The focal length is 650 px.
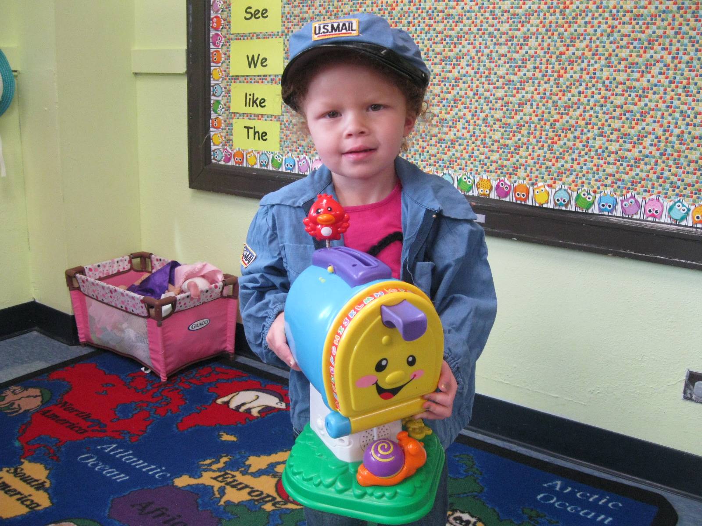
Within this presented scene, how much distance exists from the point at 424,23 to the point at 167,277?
46.5 inches

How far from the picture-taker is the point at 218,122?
2.11m

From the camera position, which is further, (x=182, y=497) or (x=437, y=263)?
(x=182, y=497)

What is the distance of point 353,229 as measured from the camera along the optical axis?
3.04ft

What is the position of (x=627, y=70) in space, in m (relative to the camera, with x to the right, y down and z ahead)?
(0.60, -0.42, 1.41)

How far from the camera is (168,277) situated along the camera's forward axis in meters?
2.20

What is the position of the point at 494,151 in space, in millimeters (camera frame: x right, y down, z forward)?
(358, -279, 1614)

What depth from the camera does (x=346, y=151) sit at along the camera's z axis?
0.86 metres

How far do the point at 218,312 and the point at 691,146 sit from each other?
4.78 feet

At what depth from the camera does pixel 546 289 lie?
1.64m

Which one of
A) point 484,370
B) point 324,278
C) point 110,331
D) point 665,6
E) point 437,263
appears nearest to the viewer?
point 324,278

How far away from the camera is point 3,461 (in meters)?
1.58

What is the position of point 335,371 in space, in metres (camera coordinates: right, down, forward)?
(-0.02, 0.11, 0.68)

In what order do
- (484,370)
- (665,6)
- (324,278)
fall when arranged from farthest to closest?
(484,370) > (665,6) > (324,278)

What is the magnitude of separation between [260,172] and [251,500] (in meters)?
1.01

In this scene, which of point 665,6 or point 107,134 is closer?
point 665,6

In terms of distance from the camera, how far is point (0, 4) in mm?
2111

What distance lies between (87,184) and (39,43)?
47 cm

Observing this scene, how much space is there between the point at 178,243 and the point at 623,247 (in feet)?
4.99

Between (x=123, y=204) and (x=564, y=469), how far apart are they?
1712 millimetres

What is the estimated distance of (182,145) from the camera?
2227 millimetres

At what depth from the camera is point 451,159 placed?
1.69m

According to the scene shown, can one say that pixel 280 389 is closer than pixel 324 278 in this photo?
No
